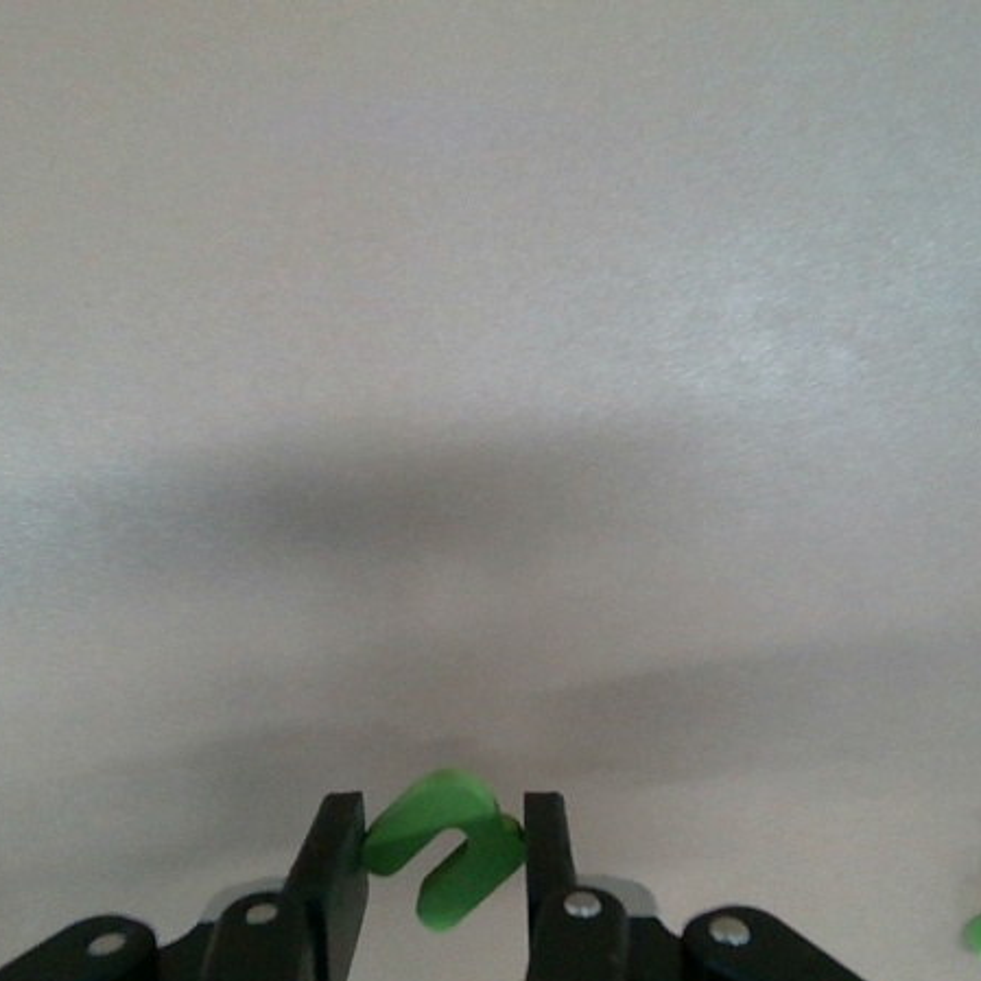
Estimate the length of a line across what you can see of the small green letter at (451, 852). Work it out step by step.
Actual span ~ 2.2 cm
Edges: (397, 798), (491, 892)
Apparent span = sqrt((491 - 397)**2 + (892 - 798)**2) = 133 px
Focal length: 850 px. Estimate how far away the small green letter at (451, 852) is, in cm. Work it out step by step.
Depth = focal length * actual span / apparent span = 850 * 2.2 / 133 = 14.1 cm
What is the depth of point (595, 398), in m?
0.192
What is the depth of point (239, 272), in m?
0.196
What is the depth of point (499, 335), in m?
0.192
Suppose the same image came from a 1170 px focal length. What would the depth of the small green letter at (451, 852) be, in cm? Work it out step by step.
Depth = focal length * actual span / apparent span = 1170 * 2.2 / 133 = 19.4 cm
